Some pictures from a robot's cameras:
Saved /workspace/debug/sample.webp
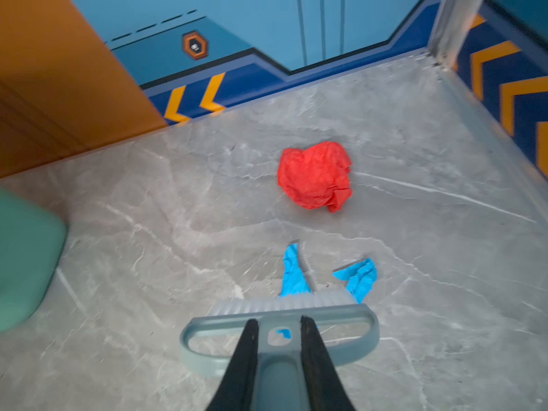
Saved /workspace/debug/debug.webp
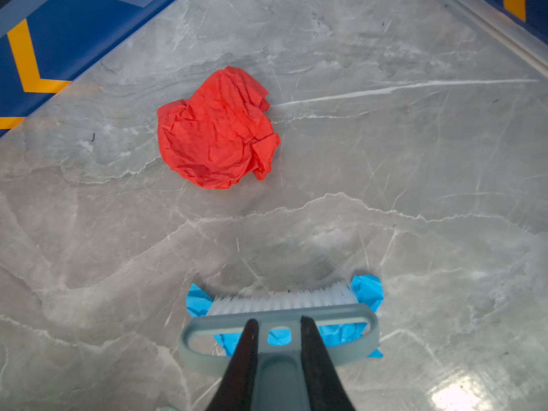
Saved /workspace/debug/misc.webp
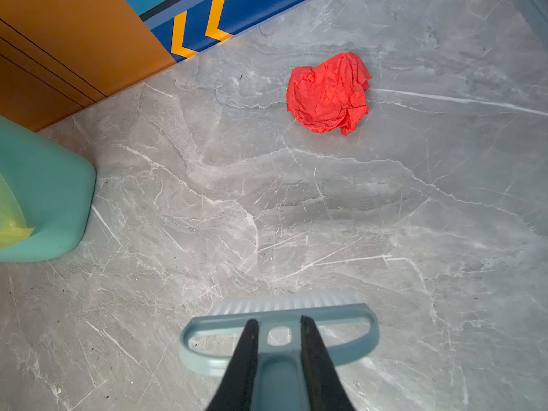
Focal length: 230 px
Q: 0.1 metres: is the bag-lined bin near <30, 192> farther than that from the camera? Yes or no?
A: Yes.
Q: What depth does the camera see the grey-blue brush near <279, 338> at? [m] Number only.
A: 0.081
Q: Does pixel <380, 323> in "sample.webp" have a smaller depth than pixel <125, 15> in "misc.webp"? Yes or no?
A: Yes.
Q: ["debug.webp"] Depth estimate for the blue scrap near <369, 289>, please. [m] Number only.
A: 0.174
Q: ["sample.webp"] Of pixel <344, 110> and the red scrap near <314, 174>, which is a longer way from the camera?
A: pixel <344, 110>
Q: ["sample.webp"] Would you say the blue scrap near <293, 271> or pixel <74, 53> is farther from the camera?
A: pixel <74, 53>
